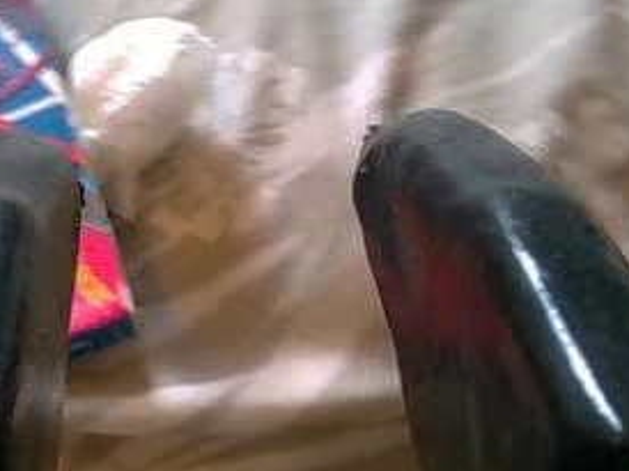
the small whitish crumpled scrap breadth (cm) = 3.6
